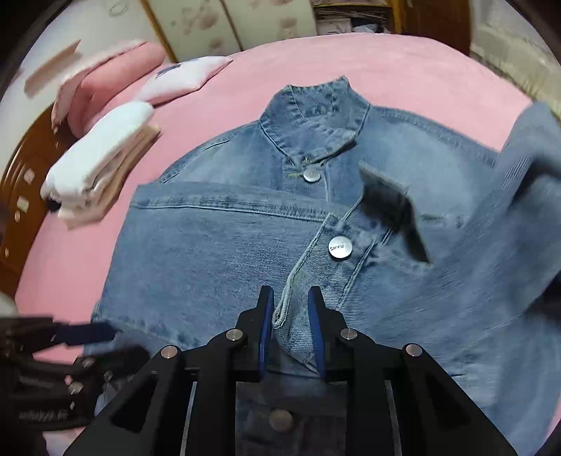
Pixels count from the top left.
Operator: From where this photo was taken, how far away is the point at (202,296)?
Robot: It's roughly 5.3 inches from the lens.
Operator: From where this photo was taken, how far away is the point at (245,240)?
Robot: It's roughly 5.7 inches from the lens.
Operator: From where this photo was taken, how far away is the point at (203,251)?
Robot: It's roughly 5.8 inches from the lens.
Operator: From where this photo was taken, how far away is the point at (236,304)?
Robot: It's roughly 5.1 inches from the lens.
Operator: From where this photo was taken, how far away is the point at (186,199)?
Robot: It's roughly 6.7 inches from the lens.
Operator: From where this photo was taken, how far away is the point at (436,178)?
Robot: It's roughly 5.9 inches from the lens.
